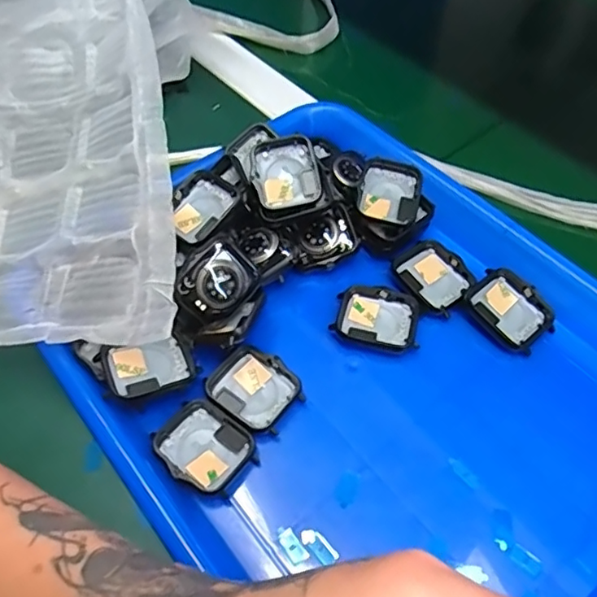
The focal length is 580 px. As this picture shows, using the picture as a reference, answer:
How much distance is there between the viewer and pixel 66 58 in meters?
0.355

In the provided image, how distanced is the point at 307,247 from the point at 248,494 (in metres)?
0.142

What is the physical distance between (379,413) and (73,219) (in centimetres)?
19.7

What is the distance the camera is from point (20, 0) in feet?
1.113

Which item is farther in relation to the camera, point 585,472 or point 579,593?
point 585,472

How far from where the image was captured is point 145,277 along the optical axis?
0.937ft

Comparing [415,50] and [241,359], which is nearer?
[241,359]

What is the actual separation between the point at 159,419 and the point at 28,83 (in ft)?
0.741

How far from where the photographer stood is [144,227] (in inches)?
11.56

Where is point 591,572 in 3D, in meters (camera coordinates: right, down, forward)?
(0.129, 0.121, 0.254)

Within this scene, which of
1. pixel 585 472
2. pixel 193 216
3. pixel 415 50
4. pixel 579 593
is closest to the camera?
pixel 579 593

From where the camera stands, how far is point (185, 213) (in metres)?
0.328

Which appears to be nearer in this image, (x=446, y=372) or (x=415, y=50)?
(x=446, y=372)

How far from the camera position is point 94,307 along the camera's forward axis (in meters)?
0.297

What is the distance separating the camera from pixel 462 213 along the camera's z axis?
34.9cm

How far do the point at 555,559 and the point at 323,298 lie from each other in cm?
17.2

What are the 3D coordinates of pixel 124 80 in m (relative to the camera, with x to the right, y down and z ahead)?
(-0.097, -0.121, 0.320)

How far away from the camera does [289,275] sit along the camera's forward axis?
34.1 cm

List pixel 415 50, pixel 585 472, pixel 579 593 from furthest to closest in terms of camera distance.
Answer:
1. pixel 415 50
2. pixel 585 472
3. pixel 579 593

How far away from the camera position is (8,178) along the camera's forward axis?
1.163ft

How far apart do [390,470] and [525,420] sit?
0.074 metres

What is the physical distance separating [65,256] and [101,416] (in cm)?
8.9

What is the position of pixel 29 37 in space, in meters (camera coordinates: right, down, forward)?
(-0.164, -0.159, 0.352)
